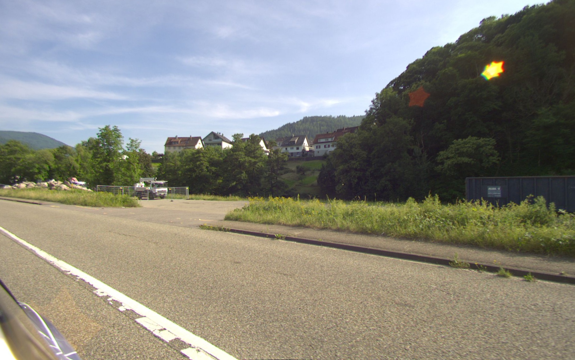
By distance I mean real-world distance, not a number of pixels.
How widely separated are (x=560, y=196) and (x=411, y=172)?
166 feet

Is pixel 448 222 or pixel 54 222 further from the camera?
pixel 54 222

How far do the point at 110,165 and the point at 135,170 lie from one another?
279 inches

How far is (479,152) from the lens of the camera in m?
60.0

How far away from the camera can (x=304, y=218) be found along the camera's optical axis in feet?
30.5

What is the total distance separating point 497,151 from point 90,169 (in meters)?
90.3

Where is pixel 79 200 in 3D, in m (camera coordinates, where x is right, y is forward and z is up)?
(-15.87, 23.32, -1.61)

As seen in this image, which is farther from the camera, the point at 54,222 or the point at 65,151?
the point at 65,151

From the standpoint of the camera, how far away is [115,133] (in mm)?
66096

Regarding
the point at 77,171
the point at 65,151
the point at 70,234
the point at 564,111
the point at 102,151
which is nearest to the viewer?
the point at 70,234

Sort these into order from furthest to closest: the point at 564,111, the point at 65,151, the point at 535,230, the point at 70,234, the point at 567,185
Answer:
the point at 65,151 → the point at 564,111 → the point at 567,185 → the point at 70,234 → the point at 535,230

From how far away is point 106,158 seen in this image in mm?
65469

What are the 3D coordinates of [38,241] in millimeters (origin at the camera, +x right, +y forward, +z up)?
(-6683, 8159, -1644)

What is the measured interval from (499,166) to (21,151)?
11235 cm

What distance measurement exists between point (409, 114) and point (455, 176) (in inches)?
805

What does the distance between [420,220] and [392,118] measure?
72.8 m

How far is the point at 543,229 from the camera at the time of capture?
5.94m

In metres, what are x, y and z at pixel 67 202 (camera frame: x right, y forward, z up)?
(-17.14, 23.79, -1.77)

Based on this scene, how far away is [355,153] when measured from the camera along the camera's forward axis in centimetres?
7821

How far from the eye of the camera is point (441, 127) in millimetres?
69711

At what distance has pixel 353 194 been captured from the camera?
258ft

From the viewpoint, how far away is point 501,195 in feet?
67.6

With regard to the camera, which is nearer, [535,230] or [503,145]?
[535,230]
